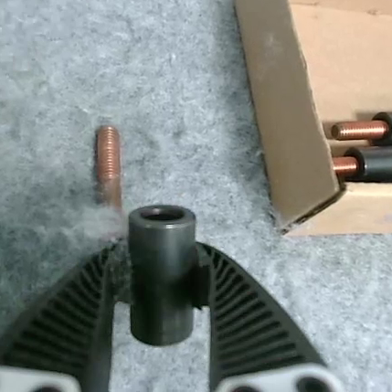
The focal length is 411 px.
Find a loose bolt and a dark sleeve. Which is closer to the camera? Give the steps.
Loose bolt: at (107, 167), depth ≈ 17.2 cm
Dark sleeve: at (162, 291), depth ≈ 11.4 cm
Comparison: 11.4 < 17.2
Closer: dark sleeve
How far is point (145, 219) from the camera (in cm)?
11.8
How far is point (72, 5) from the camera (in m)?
0.211
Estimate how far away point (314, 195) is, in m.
0.154
